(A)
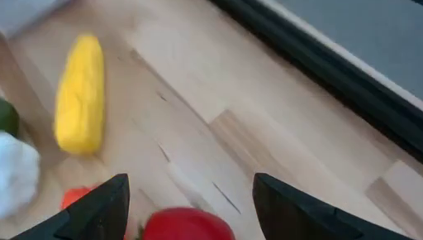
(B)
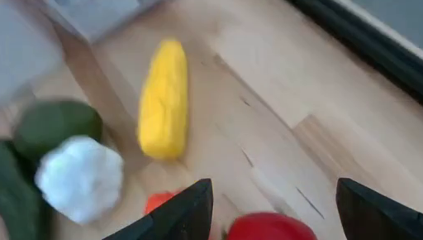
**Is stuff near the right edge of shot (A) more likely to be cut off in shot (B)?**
Yes.

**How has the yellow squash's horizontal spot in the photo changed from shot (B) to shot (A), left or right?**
Left.

